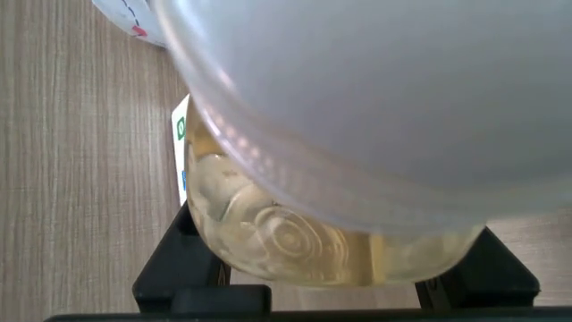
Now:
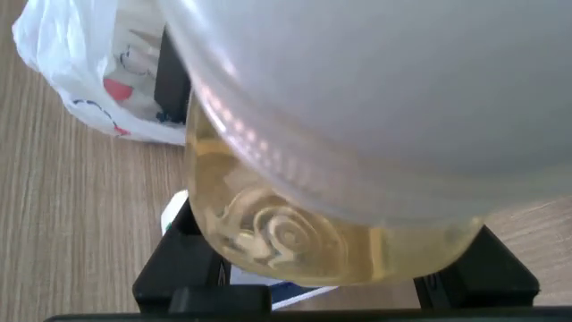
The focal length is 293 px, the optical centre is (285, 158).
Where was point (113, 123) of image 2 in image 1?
[135, 21]
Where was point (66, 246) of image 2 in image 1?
[91, 124]
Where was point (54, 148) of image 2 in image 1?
[74, 36]
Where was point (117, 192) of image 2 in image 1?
[132, 87]
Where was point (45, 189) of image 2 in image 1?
[69, 72]
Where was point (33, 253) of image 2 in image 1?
[64, 124]
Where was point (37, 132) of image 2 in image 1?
[58, 18]
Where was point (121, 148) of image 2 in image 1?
[135, 47]
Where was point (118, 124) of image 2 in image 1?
[139, 23]
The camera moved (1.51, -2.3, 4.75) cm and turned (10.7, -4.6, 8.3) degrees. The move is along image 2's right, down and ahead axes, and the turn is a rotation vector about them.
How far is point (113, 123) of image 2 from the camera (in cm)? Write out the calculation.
In image 1: (135, 21)
Lens distortion: small
With the camera's turn undone = (135, 21) rotated by (-10.7, 4.6, -8.3) degrees = (159, 105)
Disparity in x = 159 - 113 = 46 px
Pixels from centre = 159 - 285 = -126 px
Depth = (focal length * move right - pixels from centre * move ahead) / disparity = (293 * 1.51 - (-126) * 4.75) / 46 = (442.43 - (-598.5)) / 46 = 1040.93 / 46 = 22.6 cm
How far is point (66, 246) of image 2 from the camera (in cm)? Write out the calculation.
In image 1: (91, 124)
Lens distortion: small
With the camera's turn undone = (91, 124) rotated by (-10.7, 4.6, -8.3) degrees = (124, 205)
Disparity in x = 124 - 66 = 58 px
Pixels from centre = 124 - 285 = -161 px
Depth = (focal length * move right - pixels from centre * move ahead) / disparity = (293 * 1.51 - (-161) * 4.75) / 58 = (442.43 - (-764.75)) / 58 = 1207.18 / 58 = 20.8 cm
